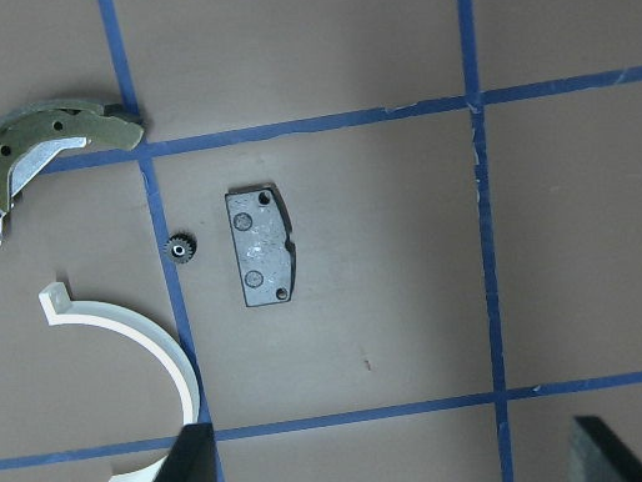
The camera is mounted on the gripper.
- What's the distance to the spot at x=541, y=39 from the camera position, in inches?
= 15.4
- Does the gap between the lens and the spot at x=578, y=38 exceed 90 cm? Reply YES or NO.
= NO.
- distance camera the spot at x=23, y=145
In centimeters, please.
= 40.4
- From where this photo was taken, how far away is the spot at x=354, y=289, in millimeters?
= 446
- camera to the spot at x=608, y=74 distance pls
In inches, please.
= 15.6
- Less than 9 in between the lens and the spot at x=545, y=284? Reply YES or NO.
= NO.
